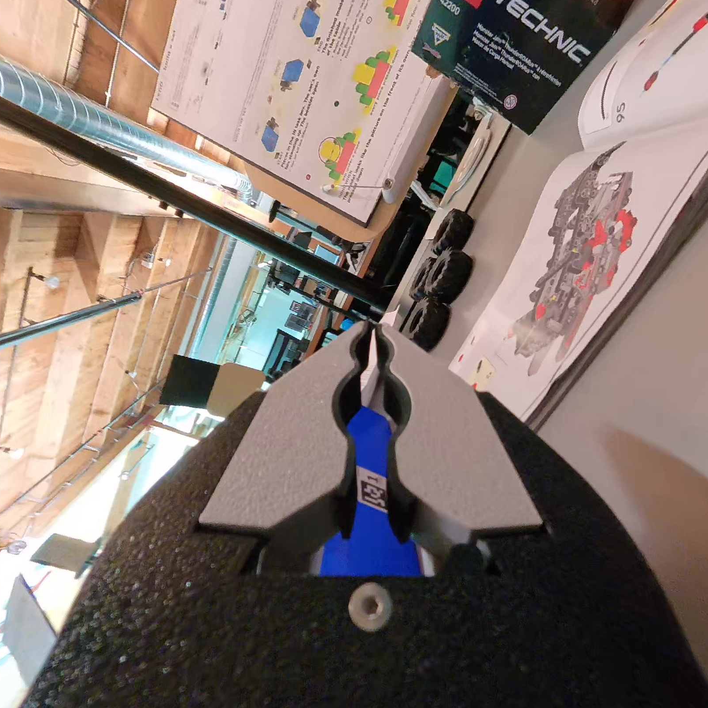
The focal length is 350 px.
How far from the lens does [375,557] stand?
0.209m

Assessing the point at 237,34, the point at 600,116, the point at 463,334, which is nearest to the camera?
the point at 600,116

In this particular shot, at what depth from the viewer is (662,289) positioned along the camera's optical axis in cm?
14.1

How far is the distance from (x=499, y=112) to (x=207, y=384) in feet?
6.090

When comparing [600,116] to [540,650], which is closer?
[540,650]

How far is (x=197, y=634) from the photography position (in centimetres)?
4.7

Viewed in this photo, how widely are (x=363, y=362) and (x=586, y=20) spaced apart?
0.348 meters

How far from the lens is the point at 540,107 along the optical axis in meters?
0.330

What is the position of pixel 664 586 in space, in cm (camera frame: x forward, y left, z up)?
(9.8, -9.2, -6.9)

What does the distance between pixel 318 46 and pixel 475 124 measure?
4.660 ft

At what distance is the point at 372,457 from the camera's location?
0.302 meters

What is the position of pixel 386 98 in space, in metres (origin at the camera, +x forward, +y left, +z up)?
(0.406, -0.038, 0.285)

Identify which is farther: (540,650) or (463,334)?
(463,334)

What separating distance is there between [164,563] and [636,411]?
15.6 centimetres

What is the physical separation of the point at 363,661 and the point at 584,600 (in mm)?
35

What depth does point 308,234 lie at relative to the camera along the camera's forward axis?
179.6 cm

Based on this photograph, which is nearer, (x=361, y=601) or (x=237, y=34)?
(x=361, y=601)

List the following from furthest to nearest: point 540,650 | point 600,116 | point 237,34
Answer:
point 237,34 → point 600,116 → point 540,650

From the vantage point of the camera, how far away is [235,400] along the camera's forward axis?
6.446ft

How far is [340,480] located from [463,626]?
0.033 metres

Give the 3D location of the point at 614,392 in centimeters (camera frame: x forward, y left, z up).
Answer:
(14.1, -10.9, -1.7)

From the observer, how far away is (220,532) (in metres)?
0.064

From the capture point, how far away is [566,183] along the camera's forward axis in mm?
224
